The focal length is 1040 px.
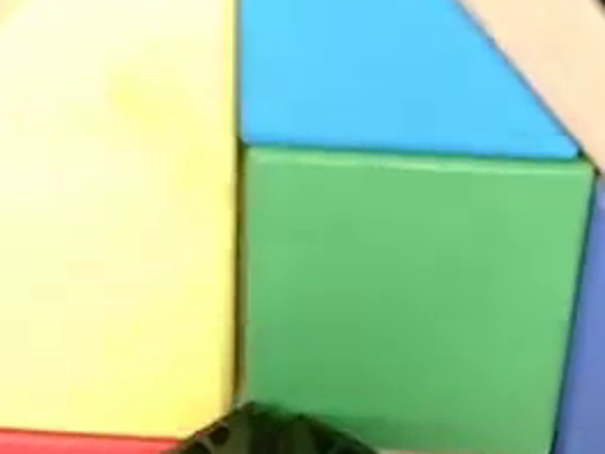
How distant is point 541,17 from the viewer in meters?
0.111

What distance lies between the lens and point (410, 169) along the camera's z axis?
11.9 cm

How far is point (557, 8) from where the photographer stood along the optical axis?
0.110 m

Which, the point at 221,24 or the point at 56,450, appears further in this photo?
the point at 56,450

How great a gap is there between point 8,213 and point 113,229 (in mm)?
12

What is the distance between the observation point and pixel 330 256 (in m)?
0.123

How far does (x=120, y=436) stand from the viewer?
134 millimetres

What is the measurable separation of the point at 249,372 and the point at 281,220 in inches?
0.83

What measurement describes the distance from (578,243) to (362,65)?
0.033m

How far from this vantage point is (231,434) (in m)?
0.124

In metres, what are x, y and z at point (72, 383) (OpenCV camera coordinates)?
(-0.029, 0.020, 0.131)

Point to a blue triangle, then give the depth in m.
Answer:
(362,24), 0.113 m

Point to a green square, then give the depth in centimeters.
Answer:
[408, 296], 12.5 centimeters

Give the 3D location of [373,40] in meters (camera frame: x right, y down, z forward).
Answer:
(0.008, -0.020, 0.114)

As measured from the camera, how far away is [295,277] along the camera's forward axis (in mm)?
125

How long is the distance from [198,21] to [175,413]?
4.9 cm

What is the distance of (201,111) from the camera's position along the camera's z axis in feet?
0.386
